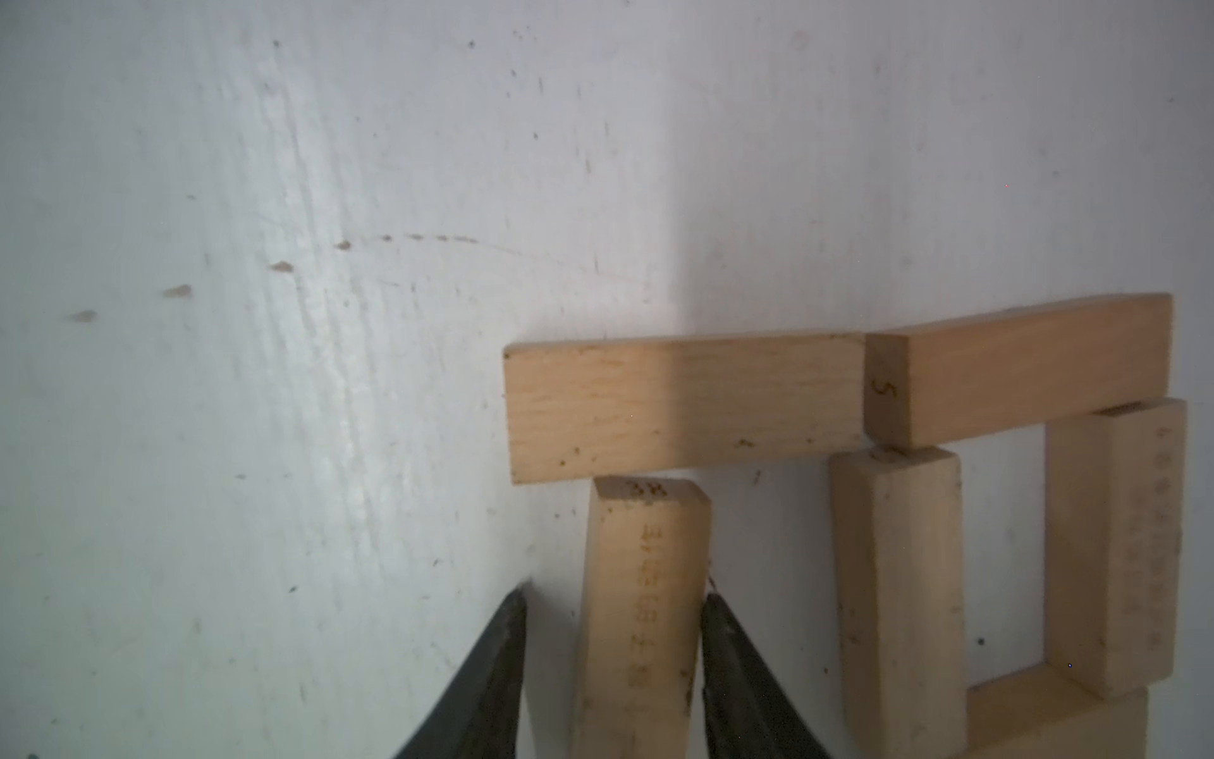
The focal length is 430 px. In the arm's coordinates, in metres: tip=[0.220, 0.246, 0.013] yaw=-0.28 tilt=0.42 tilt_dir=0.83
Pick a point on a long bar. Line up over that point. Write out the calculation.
Long bar: at (683, 407)
Spot straight below the gripper: (607, 621)
Offset right in the image ≈ 0.015 m
Offset up in the image ≈ 0.046 m
Image right, in the arm's axes = (cos(yaw), sin(yaw)) = (cos(-0.28), sin(-0.28)) = (0.961, -0.276)
Image up, in the arm's axes = (-sin(yaw), cos(yaw)) = (0.276, 0.961)
Move = offset right × image right + offset up × image up = 0.015 × (0.961, -0.276) + 0.046 × (0.276, 0.961) = (0.027, 0.040) m
Target = tip + move = (0.220, 0.246) + (0.027, 0.040) = (0.247, 0.286) m
Distance to move = √(0.027² + 0.040²) = 0.048 m
Lined up before the move (within 0.02 m)? 0.048 ≥ 0.02, so no
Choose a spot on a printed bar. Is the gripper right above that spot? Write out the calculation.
Printed bar: at (641, 526)
Spot straight below the gripper: (607, 621)
Offset right in the image ≈ 0.005 m
Offset up in the image ≈ 0.024 m
Image right, in the arm's axes = (cos(yaw), sin(yaw)) = (cos(-0.28), sin(-0.28)) = (0.961, -0.276)
Image up, in the arm's axes = (-sin(yaw), cos(yaw)) = (0.276, 0.961)
Move = offset right × image right + offset up × image up = 0.005 × (0.961, -0.276) + 0.024 × (0.276, 0.961) = (0.011, 0.022) m
Target = tip + move = (0.220, 0.246) + (0.011, 0.022) = (0.231, 0.268) m
Distance to move = √(0.011² + 0.022²) = 0.025 m
Lined up (within 0.02 m)? 0.025 ≥ 0.02, so no
